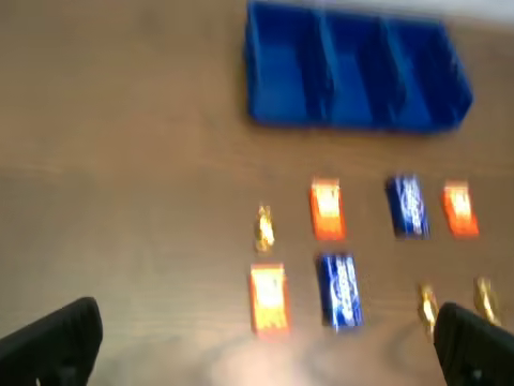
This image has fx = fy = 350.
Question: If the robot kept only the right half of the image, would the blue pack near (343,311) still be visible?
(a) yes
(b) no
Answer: (a) yes

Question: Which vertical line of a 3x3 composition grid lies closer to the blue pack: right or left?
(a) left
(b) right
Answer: (b) right

